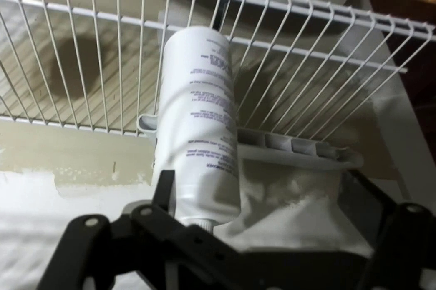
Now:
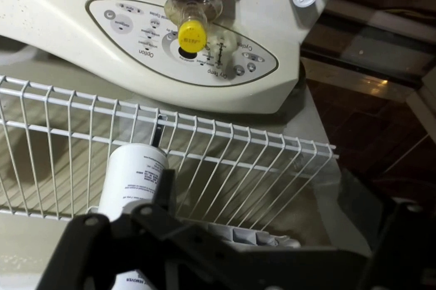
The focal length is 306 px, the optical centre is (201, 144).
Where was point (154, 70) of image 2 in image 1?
out of view
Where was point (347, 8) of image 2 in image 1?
out of view
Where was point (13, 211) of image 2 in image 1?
[62, 124]
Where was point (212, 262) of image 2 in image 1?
on the gripper
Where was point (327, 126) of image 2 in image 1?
hidden
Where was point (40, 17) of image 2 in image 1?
out of view
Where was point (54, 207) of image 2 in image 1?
[104, 120]
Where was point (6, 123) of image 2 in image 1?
[47, 6]
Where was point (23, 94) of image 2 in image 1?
out of view
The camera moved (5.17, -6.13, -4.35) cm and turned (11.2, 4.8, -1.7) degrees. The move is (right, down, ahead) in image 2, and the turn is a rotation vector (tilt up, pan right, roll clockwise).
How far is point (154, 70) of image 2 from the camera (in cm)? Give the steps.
Match in image 1: out of view, so can't triangulate
Depth by eye ≈ 52.0 cm
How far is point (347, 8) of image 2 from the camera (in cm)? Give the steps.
Match in image 1: out of view, so can't triangulate
Depth by eye ≈ 146.2 cm
